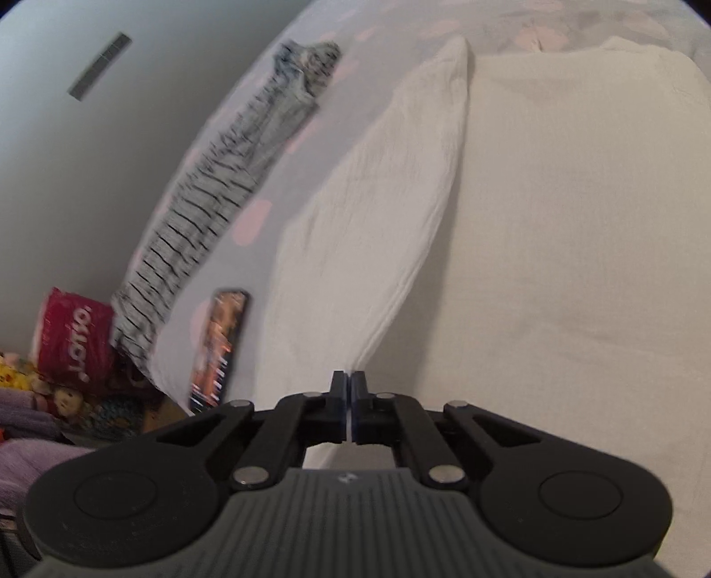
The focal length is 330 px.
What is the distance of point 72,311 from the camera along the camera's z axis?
1017 millimetres

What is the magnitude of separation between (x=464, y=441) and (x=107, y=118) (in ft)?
5.922

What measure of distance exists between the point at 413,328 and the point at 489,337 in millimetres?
54

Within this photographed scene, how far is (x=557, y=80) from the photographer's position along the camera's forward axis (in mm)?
230

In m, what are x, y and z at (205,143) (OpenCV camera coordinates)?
(-0.374, -0.403, 0.735)

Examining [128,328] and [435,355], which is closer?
[435,355]

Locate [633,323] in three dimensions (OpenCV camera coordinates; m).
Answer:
(0.168, 0.014, 0.144)

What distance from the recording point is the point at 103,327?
3.649 feet

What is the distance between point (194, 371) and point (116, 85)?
1.631 metres

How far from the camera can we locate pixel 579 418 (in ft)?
0.483

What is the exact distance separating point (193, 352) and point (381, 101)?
15.71 inches

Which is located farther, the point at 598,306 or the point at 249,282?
the point at 249,282

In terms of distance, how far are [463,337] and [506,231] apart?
82 millimetres

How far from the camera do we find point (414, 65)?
35.8cm

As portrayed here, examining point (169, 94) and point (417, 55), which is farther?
point (169, 94)

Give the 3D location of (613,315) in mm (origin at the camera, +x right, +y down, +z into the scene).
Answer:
(157, 10, 154)

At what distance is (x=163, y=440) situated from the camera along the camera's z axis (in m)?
0.064

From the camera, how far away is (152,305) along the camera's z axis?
495mm

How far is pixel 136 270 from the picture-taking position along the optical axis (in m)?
0.530

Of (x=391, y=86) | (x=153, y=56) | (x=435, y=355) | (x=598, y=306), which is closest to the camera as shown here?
(x=598, y=306)

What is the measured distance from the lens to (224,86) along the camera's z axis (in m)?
1.507

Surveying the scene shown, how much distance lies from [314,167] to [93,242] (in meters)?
1.422

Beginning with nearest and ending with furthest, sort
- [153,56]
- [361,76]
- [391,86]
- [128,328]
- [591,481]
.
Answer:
[591,481] < [391,86] < [361,76] < [128,328] < [153,56]
